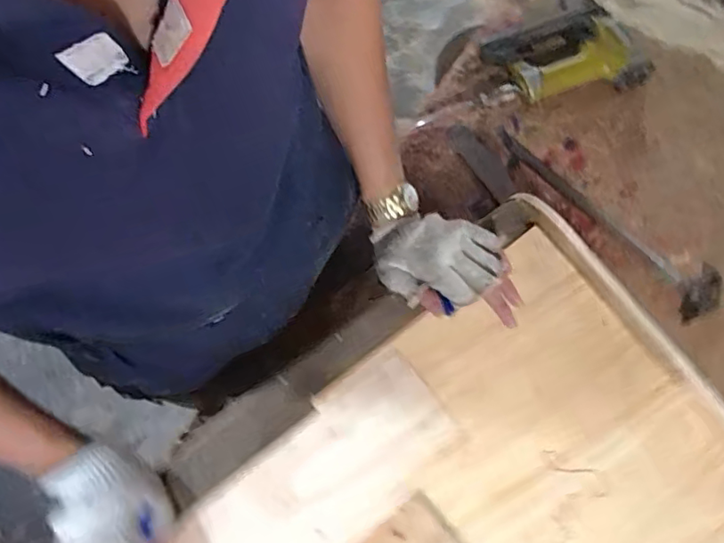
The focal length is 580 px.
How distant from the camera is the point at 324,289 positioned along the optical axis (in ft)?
2.148

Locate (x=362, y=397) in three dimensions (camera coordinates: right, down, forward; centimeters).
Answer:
(0.1, 12.1, 55.4)

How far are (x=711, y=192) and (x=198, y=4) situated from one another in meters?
0.672

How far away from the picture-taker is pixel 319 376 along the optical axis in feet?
1.836

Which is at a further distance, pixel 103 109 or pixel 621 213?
pixel 621 213

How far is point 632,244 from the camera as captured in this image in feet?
2.184

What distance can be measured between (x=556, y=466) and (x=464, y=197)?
1.070 feet

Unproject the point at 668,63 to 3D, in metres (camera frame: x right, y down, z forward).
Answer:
(0.409, -0.278, 0.745)

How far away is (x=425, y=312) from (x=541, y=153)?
289 millimetres

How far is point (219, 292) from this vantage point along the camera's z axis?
43.9 centimetres

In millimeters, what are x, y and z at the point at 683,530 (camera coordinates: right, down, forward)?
(294, 237, 509)

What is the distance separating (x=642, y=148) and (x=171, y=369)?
0.610 m

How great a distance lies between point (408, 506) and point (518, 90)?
509 millimetres

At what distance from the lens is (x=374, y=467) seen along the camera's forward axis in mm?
538

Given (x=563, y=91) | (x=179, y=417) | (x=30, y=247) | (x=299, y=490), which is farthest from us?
(x=179, y=417)

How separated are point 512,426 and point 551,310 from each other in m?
0.123

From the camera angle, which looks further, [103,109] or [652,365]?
[652,365]

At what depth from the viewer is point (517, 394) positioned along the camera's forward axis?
557 millimetres

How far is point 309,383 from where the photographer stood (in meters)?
0.557

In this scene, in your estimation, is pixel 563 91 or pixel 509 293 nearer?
pixel 509 293

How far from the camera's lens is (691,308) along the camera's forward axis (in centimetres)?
63.2

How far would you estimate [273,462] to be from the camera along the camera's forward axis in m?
0.533

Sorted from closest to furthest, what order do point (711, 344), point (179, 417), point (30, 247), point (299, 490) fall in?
point (30, 247), point (299, 490), point (711, 344), point (179, 417)
